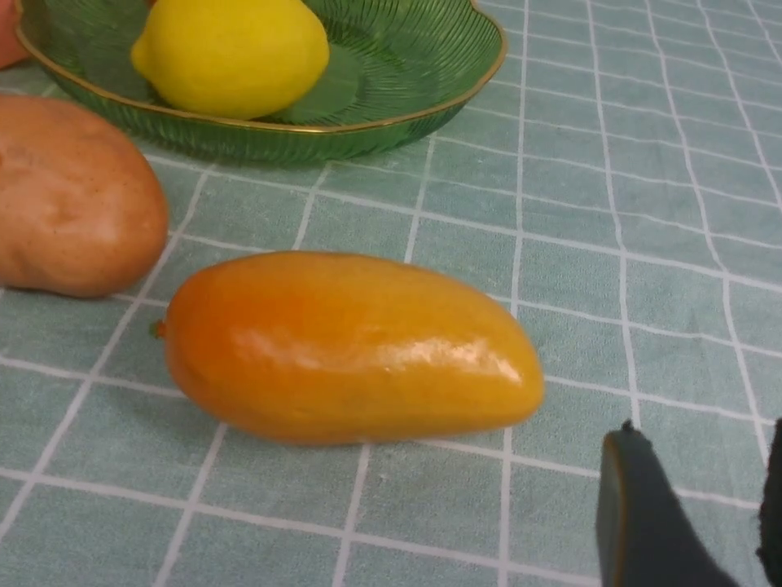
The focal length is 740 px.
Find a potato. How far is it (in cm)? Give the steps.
Pixel: (24, 192)
Endpoints: (13, 287), (41, 97)
Size in pixels = sqrt((41 - 13)^2 + (287 - 97)^2) = 192 px
True size ≈ 6.6 cm
Distance from the camera = focal length * true size / size in pixels = 740 * 6.6 / 192 = 25.4 cm
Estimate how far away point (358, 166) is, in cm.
35.8
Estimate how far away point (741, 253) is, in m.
0.355
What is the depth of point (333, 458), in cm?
24.1
